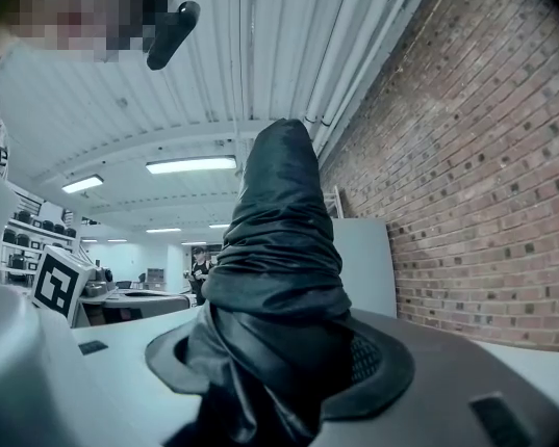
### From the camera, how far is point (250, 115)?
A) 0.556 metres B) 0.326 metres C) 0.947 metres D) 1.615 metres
D) 1.615 metres

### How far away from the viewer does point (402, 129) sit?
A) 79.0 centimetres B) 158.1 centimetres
A) 79.0 centimetres

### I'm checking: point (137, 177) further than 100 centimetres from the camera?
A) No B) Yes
B) Yes

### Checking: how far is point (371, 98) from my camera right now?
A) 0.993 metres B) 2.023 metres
A) 0.993 metres

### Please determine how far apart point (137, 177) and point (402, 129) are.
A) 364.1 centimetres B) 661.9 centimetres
A) 364.1 centimetres

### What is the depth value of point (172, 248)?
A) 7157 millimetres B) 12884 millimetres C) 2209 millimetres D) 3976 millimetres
D) 3976 millimetres

